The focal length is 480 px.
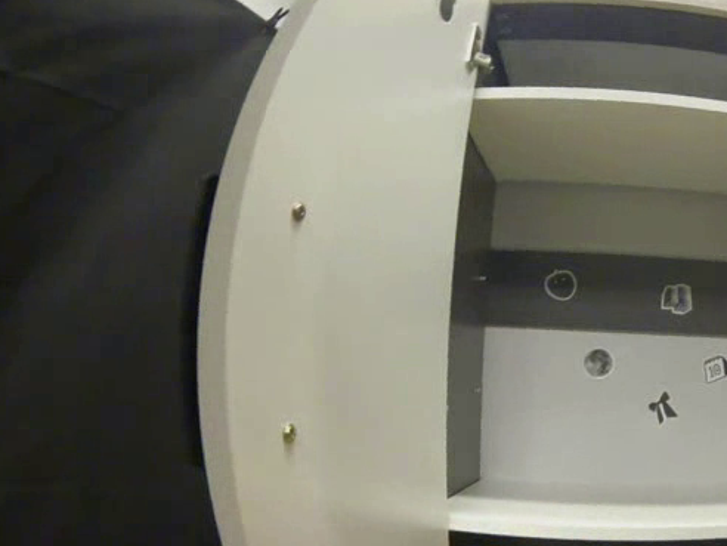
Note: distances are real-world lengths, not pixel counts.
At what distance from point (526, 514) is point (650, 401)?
284 millimetres

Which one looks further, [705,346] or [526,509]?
[705,346]

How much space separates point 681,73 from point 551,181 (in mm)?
243

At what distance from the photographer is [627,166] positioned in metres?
0.48

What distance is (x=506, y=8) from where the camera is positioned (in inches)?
16.40

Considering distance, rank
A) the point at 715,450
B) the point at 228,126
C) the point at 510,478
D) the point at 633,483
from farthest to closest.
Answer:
the point at 228,126
the point at 510,478
the point at 633,483
the point at 715,450

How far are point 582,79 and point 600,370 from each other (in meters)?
0.45

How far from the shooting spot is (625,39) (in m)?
0.42

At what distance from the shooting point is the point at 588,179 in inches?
21.81

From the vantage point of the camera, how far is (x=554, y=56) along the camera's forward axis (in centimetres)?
49.6

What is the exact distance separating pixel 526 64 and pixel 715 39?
0.764 ft

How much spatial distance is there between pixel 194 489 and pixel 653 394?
809 millimetres

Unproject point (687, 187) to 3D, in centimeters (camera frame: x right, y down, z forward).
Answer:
(39.6, -14.5, 49.5)

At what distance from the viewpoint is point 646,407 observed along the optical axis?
505 millimetres

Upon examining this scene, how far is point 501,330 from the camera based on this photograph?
0.62 meters

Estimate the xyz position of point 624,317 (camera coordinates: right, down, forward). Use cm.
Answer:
(33.0, 5.9, 53.3)

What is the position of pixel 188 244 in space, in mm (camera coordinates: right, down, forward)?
(-339, -71, 856)

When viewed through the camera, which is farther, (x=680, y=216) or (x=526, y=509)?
(x=680, y=216)

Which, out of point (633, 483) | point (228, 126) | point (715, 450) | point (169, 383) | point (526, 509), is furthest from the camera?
point (228, 126)

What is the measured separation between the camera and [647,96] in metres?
0.33

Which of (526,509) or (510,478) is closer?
(526,509)

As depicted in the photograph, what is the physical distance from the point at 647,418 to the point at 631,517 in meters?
0.24

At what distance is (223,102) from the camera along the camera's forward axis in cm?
91.2
